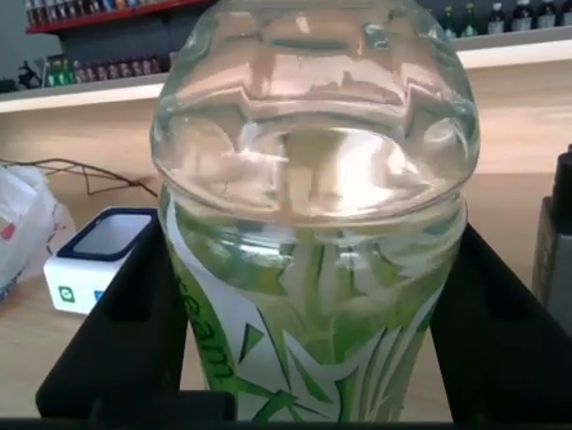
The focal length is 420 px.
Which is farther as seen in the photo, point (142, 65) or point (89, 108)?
point (142, 65)

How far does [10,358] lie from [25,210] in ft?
0.78

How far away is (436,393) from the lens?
295mm

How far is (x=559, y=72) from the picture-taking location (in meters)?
0.49

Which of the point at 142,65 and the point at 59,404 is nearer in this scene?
the point at 59,404

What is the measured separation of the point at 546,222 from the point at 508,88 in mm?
304

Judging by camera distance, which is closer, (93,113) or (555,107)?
(555,107)

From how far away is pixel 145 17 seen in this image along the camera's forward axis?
2.21m

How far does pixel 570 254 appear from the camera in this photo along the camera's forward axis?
0.26m

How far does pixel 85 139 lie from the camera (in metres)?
0.84

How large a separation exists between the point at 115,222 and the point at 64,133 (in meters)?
0.50

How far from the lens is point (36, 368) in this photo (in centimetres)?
36.4

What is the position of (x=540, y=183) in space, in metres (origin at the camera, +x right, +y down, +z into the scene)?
(0.320, -0.040, 0.535)

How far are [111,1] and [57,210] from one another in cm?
194.0

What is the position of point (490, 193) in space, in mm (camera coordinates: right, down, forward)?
(254, -27, 530)

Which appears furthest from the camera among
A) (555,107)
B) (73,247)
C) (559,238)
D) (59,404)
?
(555,107)

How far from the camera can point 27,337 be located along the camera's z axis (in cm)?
40.1

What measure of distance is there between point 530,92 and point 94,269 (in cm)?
53.3

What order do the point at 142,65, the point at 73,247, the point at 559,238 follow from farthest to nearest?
the point at 142,65 → the point at 73,247 → the point at 559,238

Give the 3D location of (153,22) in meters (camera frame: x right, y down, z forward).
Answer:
(-0.717, -1.039, 2.222)

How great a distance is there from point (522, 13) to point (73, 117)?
63.59 inches

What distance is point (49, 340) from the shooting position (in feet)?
1.29

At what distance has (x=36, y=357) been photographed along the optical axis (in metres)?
0.38
